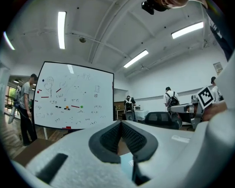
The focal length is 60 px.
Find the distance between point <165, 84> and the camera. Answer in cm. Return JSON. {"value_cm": 228.8}
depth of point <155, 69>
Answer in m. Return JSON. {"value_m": 2.669}
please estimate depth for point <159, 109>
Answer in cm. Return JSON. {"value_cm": 245.7}
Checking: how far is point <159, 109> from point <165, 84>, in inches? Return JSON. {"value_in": 50.6}
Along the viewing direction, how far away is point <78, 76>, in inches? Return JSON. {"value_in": 27.1}
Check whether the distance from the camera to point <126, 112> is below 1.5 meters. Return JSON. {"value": false}
